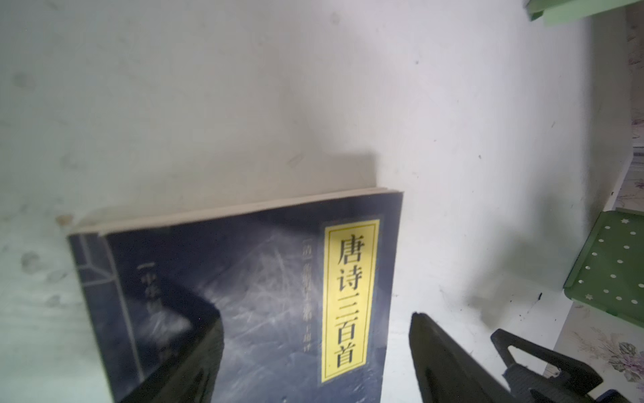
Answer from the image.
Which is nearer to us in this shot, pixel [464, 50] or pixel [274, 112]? pixel [274, 112]
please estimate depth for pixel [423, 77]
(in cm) approx. 11.7 cm
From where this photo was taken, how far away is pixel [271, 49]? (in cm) approx. 8.1 cm
